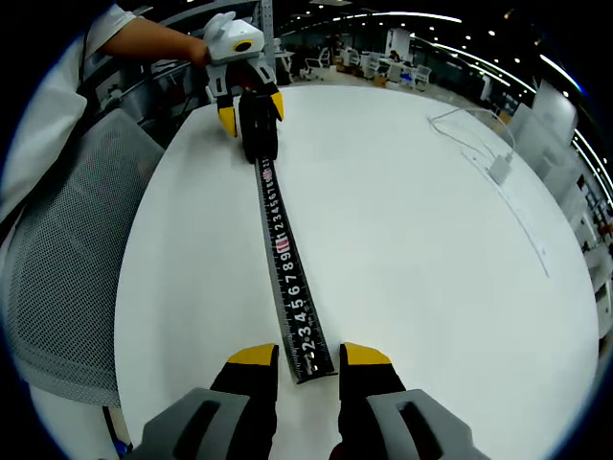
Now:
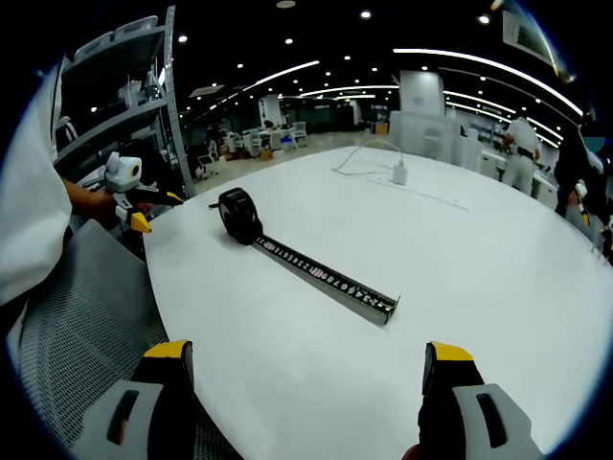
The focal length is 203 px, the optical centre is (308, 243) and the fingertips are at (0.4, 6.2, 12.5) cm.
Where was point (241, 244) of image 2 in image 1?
[247, 161]
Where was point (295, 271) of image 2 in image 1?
[265, 228]
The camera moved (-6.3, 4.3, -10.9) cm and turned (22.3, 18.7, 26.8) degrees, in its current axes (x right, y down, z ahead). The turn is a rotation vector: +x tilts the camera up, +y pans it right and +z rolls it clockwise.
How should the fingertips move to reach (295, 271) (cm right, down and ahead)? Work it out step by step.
Same point in image 1: (265, 228)
Lens distortion: small
Without the rotation = (265, 228) rotated by (-22.3, -18.7, -26.8) degrees = (201, 355)
Parallax in x = 201 - 295 = -94 px
Pixels from centre = 201 - 308 = -107 px
Depth = (focal length * move right - pixels from centre * move ahead) / parallax = (203 * (-6.3) - (-107) * (-10.9)) / (-94) = (-1278.9 - 1166.3) / (-94) = -2445.2 / (-94) = 26.0 cm
Right of the camera = (x - centre x) * depth / focal length = (295 - 308) * 26.0 / 203 = -1.7 cm
Down from the camera = (y - centre y) * depth / focal length = (271 - 243) * 26.0 / 203 = 3.6 cm
From the fingertips = (right, down, depth) - fingertips = (-1.7, 3.6, 26.0) - (0.4, 6.2, 12.5) = (-2.1, -2.6, 13.5) cm
Would closing now pinch that exact spot? no
